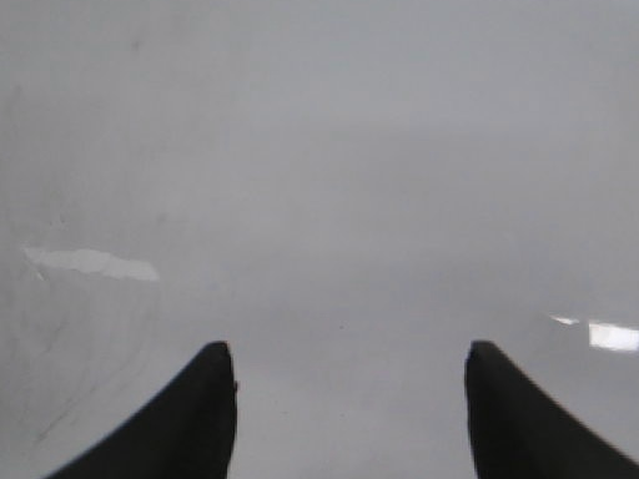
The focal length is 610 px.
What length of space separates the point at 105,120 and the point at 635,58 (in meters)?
0.22

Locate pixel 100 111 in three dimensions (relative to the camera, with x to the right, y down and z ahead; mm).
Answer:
(-99, -58, 282)

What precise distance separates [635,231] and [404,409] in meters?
0.11

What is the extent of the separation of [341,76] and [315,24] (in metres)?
0.03

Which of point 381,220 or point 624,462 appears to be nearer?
point 624,462

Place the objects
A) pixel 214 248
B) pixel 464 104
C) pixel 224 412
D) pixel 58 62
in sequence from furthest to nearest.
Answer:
pixel 58 62
pixel 214 248
pixel 464 104
pixel 224 412

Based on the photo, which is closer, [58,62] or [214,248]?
[214,248]

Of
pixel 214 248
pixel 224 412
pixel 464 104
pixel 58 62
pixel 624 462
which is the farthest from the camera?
pixel 58 62

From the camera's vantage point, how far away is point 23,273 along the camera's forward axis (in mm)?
292

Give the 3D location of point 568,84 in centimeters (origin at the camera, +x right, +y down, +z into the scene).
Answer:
(9.4, -5.9, 22.6)

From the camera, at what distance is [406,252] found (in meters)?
0.24

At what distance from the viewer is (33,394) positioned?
0.953 ft

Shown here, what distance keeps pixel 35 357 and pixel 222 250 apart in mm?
103

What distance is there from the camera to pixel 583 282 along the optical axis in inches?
8.88

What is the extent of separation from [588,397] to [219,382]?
17.3cm

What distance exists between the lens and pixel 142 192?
0.28 metres

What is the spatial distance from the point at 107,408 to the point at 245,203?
0.361 ft

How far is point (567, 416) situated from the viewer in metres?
0.08

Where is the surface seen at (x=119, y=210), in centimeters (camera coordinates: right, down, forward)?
(-8.9, -1.3, 27.9)

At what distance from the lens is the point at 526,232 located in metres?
0.23

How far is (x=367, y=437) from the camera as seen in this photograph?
249 millimetres

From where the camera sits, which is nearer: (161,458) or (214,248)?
(161,458)

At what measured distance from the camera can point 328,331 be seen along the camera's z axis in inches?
9.95
